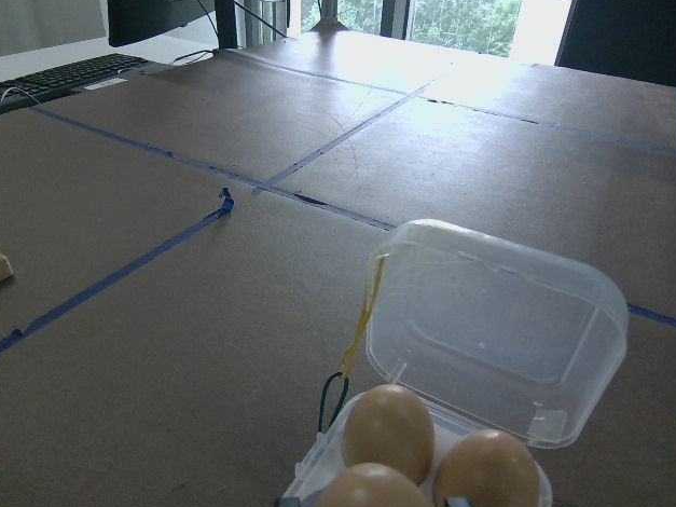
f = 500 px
Query: what's the real distance the surface at [621, 260] to the surface at [599, 255]
Result: 18 mm.
Query: Please tell me whether the surface at [398, 461] or the surface at [195, 222] is farther from the camera.
Result: The surface at [195, 222].
Query: From the camera, how far is the surface at [292, 309]?
Result: 365 mm.
Query: what depth is the surface at [599, 255] at
Result: 448 mm.
Query: At what distance from the camera does the surface at [621, 260] appear?
Result: 441 mm.
